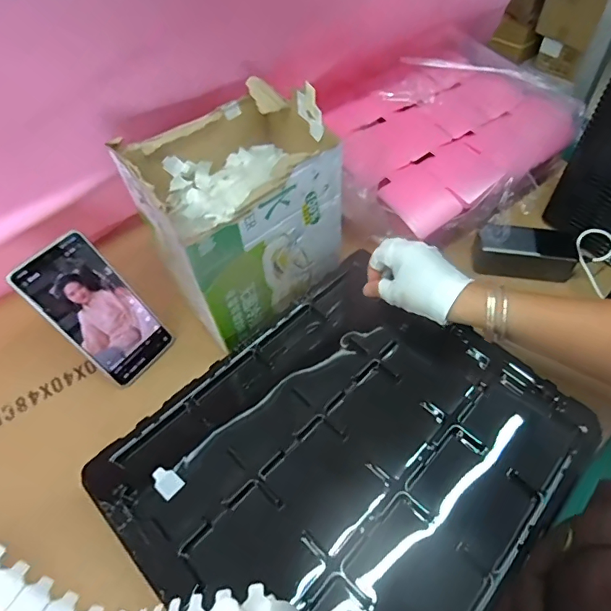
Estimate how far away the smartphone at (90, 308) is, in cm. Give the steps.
Opposite edges: (39, 253), (150, 364)
True size across the line of sight ~ 17.0 cm
Size in the image = sqrt((150 - 39)**2 + (364 - 253)**2) = 157 px
Focal length ~ 470 px
Distance from the camera = focal length * true size / size in the image = 470 * 17.0 / 157 = 50.9 cm
